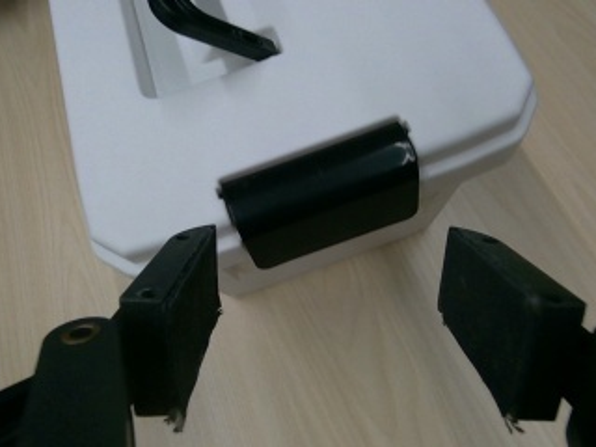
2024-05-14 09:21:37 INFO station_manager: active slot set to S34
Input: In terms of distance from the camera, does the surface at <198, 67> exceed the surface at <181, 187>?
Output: Yes.
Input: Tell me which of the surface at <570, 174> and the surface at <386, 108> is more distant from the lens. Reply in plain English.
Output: Seen from the camera, of the surface at <570, 174> and the surface at <386, 108> the further one is the surface at <570, 174>.
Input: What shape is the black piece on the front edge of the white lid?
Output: It is roughly rectangular with rounded lower corners, and it bends over the edge.
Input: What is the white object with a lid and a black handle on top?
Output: It is a lidded box or container, resembling a cooler.
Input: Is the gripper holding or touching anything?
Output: No, its fingers are open and nothing is held between them.
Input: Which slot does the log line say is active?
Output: Slot S34
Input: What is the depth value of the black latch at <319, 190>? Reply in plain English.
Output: The black latch at <319, 190> appears at a camera distance of 5.5 inches.
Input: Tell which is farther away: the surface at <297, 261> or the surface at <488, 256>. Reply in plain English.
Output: As for the surface at <297, 261> and the surface at <488, 256>, the farther away is the surface at <297, 261>.
